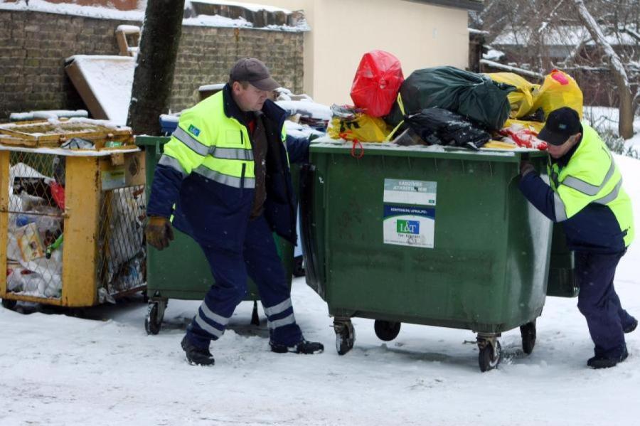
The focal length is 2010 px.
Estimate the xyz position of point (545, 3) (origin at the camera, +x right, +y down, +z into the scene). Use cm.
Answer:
(546, -506, 4852)

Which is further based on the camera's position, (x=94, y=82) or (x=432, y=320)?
(x=94, y=82)

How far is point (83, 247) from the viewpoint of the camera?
11.9 metres

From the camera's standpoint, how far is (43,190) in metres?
12.4

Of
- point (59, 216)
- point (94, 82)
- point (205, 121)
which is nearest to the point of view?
point (205, 121)

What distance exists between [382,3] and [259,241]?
30862 millimetres

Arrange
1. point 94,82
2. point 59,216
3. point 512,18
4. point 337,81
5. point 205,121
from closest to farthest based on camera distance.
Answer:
1. point 205,121
2. point 59,216
3. point 94,82
4. point 337,81
5. point 512,18

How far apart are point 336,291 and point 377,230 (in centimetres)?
49

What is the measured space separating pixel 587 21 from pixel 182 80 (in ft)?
57.5

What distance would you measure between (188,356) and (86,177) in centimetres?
200

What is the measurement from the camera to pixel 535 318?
1068 cm

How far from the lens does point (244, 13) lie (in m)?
32.6

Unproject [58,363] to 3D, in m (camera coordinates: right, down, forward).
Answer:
(-1.32, 0.76, 10.14)

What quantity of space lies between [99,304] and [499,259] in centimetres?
331

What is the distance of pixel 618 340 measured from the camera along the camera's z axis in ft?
33.2

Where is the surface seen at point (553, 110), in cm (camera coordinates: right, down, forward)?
(120, -53, 1032)

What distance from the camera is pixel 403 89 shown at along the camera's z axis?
10.5 m

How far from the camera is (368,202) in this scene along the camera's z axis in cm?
1032

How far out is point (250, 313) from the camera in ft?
42.5

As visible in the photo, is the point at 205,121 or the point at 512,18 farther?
the point at 512,18

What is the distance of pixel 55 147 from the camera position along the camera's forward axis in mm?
12029

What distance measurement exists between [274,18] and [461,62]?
14.8 m

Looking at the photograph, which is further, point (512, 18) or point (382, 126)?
point (512, 18)
